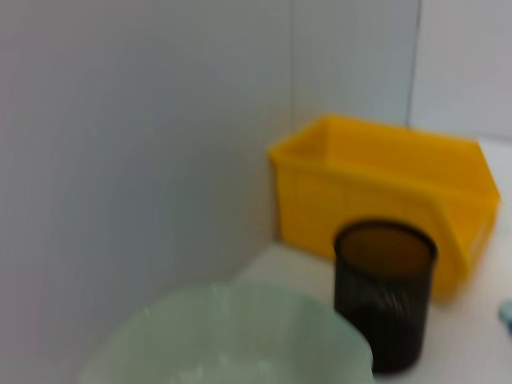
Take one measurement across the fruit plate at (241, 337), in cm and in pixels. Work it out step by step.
True span ≈ 19.0 cm
Opposite edges: (114, 333), (359, 333)
Span in pixels = 359 − 114 = 245 px
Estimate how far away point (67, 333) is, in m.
0.365
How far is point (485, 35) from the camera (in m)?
0.779
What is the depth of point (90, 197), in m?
0.351
